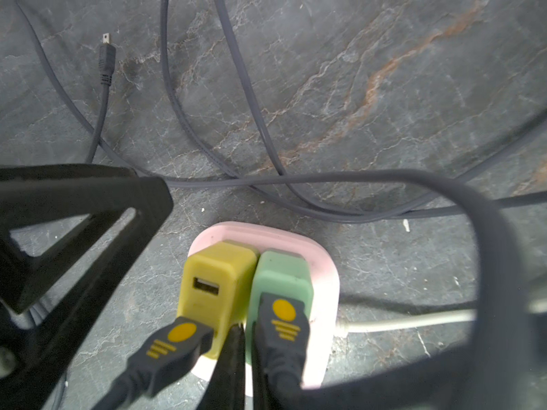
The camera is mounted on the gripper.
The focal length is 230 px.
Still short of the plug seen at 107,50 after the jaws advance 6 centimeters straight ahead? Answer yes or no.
Yes
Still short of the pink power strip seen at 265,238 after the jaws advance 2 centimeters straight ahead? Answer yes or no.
Yes
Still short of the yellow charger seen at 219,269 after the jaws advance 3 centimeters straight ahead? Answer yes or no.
No
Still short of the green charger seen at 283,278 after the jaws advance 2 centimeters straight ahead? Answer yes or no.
No
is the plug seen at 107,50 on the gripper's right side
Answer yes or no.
No
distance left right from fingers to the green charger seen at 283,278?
14 millimeters to the right
